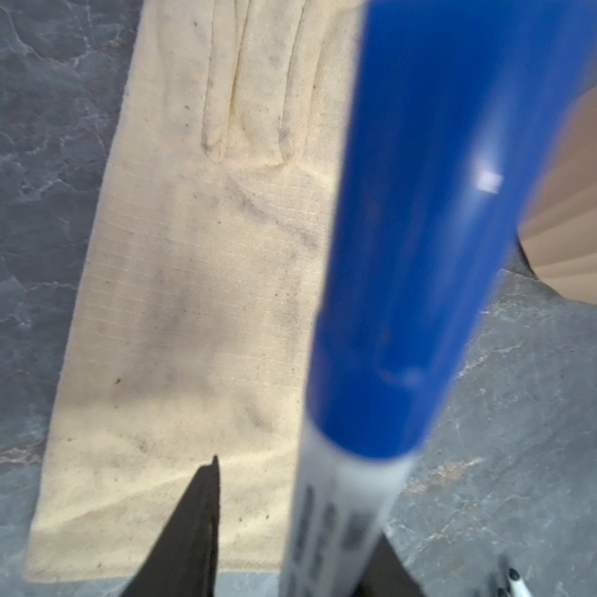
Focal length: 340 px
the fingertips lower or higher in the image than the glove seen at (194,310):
Lower.
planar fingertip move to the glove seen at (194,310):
2.6 cm to the left, then 2.4 cm up.
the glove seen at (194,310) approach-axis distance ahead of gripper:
5.4 cm.
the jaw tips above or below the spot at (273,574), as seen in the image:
Above.
